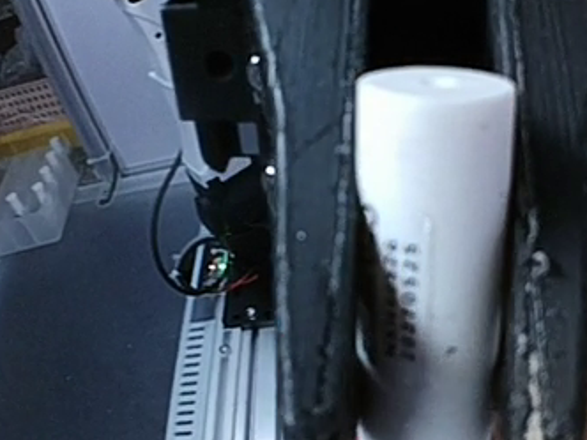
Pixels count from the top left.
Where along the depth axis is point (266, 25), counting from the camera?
6.9 centimeters
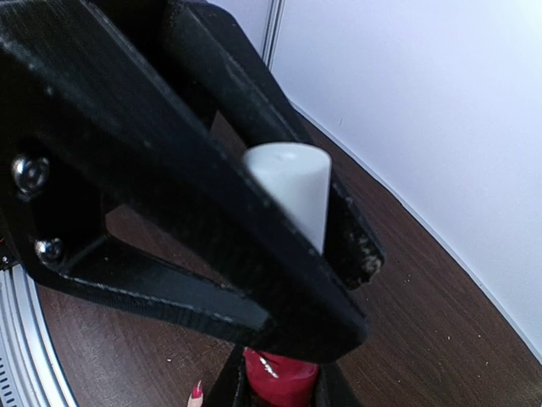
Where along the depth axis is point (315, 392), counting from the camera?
6.4 centimeters
